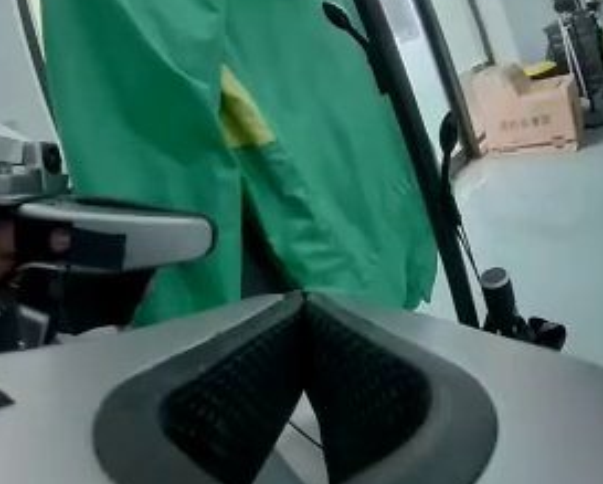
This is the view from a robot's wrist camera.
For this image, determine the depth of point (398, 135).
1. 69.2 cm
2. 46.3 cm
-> 2
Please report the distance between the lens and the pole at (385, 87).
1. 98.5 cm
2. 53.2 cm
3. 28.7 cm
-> 3
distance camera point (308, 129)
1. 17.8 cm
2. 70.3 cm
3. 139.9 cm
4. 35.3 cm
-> 4
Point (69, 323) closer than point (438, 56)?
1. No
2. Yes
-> 2
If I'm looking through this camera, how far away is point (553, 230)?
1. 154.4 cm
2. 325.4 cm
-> 1
